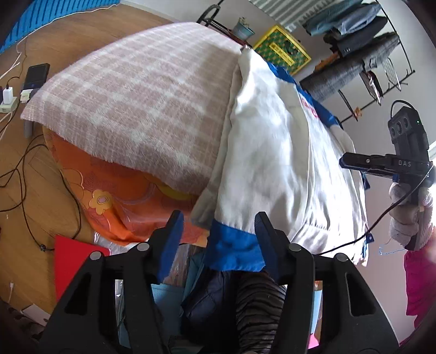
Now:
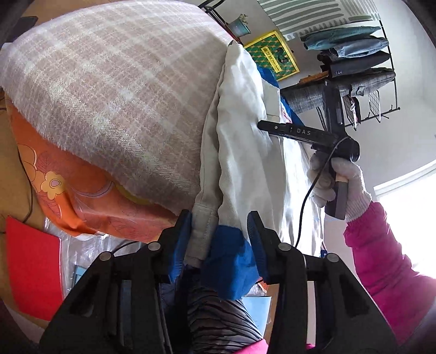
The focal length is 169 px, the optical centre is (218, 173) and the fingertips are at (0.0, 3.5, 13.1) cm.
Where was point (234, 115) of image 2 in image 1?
[250, 114]
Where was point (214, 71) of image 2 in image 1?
[225, 79]
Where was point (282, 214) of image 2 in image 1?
[314, 197]
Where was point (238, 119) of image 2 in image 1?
[253, 116]
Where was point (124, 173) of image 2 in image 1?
[163, 171]
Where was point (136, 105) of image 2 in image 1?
[164, 119]
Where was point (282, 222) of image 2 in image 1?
[315, 204]
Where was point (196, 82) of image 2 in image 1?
[210, 92]
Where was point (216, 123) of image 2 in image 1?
[233, 123]
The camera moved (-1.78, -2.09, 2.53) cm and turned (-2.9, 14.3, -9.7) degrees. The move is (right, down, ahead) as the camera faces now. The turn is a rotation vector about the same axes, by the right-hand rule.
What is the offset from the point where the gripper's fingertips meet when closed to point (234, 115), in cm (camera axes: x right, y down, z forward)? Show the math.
Same point in image 1: (250, 114)
Lens distortion: too large to triangulate
Depth ~ 21.2 cm
Right of the camera ~ 2.1 cm
Down from the camera ~ -7.6 cm
Offset = (right, down, depth) - fingertips = (2.1, -7.6, 21.2) - (0.0, 3.5, 13.1) = (2.1, -11.1, 8.1) cm
Between the fingers? no
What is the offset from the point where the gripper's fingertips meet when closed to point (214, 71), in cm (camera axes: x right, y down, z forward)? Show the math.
Same point in image 1: (225, 79)
Lens distortion: too large to triangulate
Depth ~ 24.3 cm
Right of the camera ~ -0.6 cm
Down from the camera ~ -16.8 cm
Offset = (right, down, depth) - fingertips = (-0.6, -16.8, 24.3) - (0.0, 3.5, 13.1) = (-0.6, -20.3, 11.2) cm
Between the fingers? no
